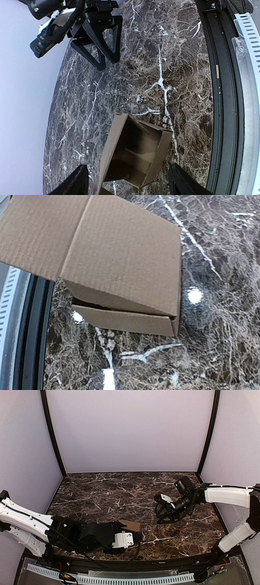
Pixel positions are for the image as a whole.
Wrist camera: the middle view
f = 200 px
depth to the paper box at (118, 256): 16.2 centimeters
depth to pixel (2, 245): 12.1 centimeters
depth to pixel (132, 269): 16.5 centimeters
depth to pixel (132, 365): 21.9 centimeters
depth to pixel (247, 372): 18.0 centimeters
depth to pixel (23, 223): 13.0 centimeters
